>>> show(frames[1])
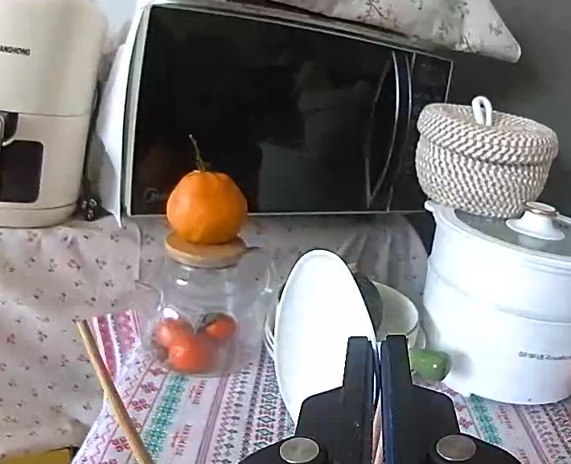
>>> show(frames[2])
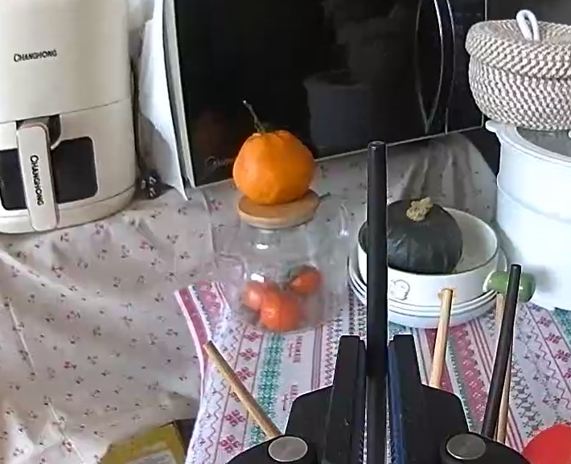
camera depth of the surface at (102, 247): 0.60 meters
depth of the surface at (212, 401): 0.43 meters
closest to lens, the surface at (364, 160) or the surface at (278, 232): the surface at (278, 232)
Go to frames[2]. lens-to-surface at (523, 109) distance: 0.48 meters
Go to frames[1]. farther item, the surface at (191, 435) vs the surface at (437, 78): the surface at (437, 78)
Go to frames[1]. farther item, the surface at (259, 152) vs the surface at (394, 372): the surface at (259, 152)
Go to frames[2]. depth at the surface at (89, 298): 0.61 meters
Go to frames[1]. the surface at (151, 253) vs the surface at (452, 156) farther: the surface at (151, 253)
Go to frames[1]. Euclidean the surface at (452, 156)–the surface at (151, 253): 0.39 meters
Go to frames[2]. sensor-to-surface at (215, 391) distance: 0.44 meters
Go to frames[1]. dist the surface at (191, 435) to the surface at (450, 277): 0.30 meters
